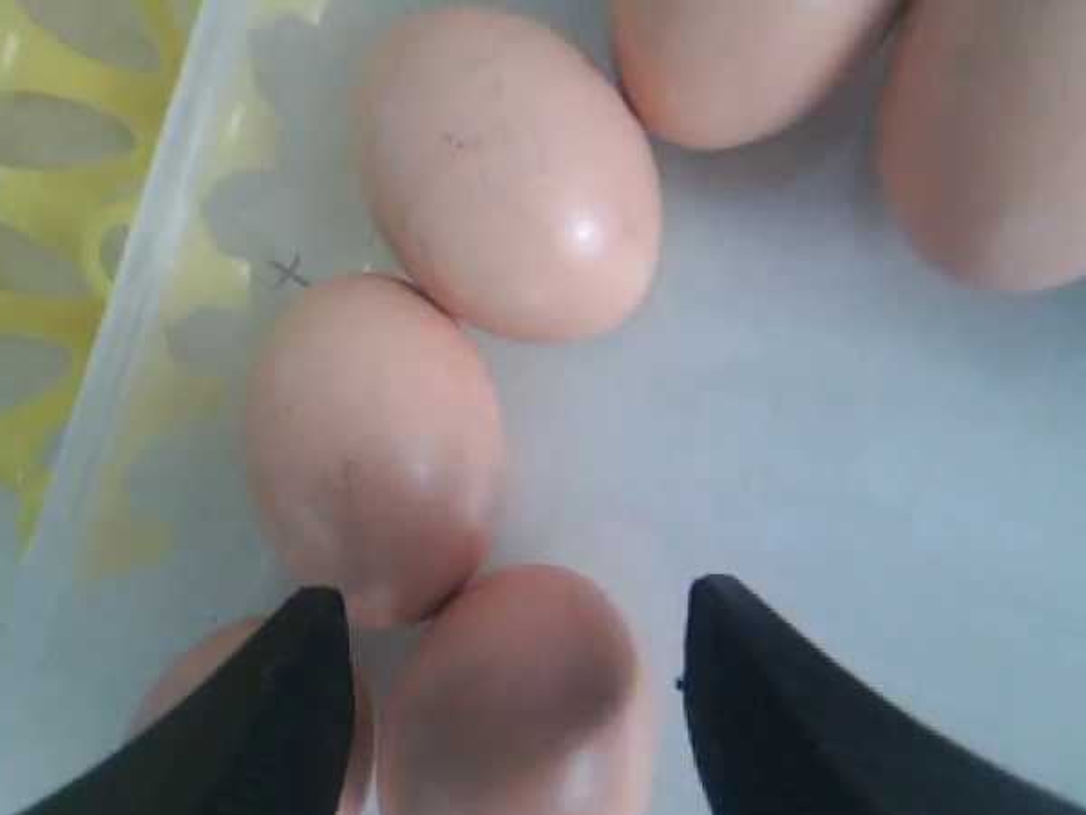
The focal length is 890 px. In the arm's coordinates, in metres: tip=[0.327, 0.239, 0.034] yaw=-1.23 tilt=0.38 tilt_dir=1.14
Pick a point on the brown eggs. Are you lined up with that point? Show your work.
Brown eggs: pixel (514, 725)
Spot straight below the gripper: (538, 615)
Error right in the image ≈ -0.001 m
Error up in the image ≈ -0.012 m
Image right, in the arm's axes = (cos(yaw), sin(yaw)) = (cos(-1.23), sin(-1.23)) = (0.334, -0.942)
Image up, in the arm's axes = (-sin(yaw), cos(yaw)) = (0.942, 0.334)
Move = error right × image right + error up × image up = -0.001 × (0.334, -0.942) + (-0.012) × (0.942, 0.334) = (-0.012, -0.003) m
Target = tip + move = (0.327, 0.239) + (-0.012, -0.003) = (0.315, 0.236) m
Distance to move = √((-0.012)² + (-0.003)²) = 0.012 m
Lined up (within 0.02 m)? 0.012 < 0.02, so yes
